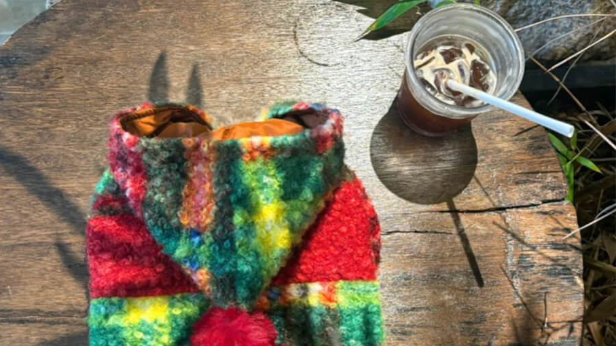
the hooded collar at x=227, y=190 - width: 18.3 cm
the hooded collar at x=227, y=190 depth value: 72.0 cm
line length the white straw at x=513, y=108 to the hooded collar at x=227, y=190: 23.9 cm
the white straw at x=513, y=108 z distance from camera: 64.0 cm
